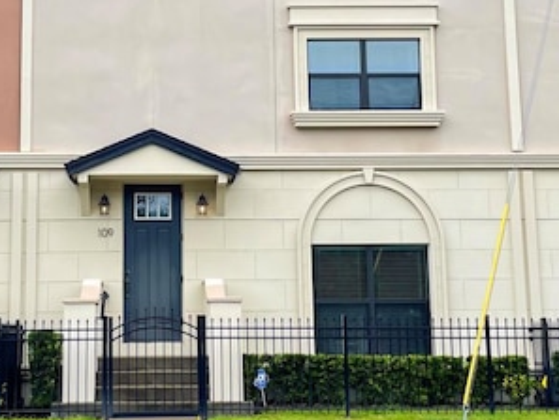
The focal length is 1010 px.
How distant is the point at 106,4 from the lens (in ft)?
53.9

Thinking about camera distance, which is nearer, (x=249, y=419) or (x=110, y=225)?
(x=249, y=419)

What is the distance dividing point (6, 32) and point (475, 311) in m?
8.81

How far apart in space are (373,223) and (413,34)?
322 cm

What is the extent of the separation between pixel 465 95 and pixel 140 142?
550 centimetres

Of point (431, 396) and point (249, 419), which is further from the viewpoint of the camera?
point (431, 396)

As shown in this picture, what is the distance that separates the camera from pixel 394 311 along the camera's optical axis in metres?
16.5

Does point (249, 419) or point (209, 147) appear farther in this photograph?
point (209, 147)

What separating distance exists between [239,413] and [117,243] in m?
3.66

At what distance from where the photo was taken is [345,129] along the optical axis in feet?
54.6

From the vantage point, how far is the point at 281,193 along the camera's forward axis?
16.4 meters

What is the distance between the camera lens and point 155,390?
14.2m

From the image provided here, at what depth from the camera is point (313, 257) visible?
54.1ft

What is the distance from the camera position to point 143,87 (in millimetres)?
16352

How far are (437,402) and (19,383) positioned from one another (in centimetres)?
605

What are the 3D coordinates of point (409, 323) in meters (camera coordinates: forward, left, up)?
(16.54, -2.05, -1.79)

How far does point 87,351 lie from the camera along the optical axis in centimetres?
1409

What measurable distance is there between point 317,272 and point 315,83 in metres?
3.10

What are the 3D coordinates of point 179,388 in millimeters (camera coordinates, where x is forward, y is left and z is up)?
(14380, 1423, -2529)

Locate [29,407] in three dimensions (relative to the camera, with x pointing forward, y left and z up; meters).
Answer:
(14.30, 3.58, -2.83)

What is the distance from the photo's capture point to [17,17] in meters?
16.2
